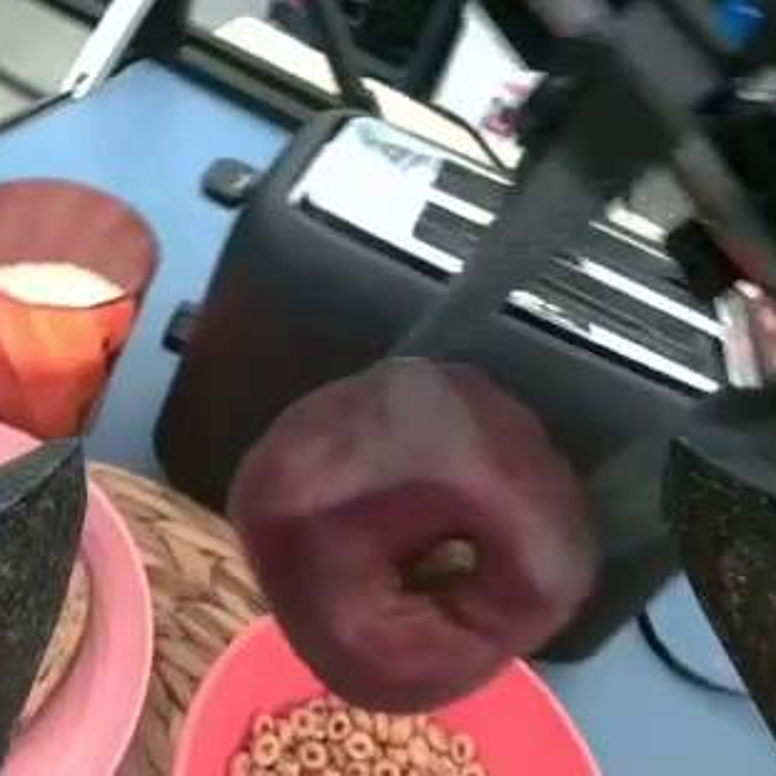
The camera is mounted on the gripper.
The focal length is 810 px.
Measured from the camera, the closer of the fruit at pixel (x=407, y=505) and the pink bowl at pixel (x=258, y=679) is the fruit.
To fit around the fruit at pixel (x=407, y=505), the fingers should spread 55mm.
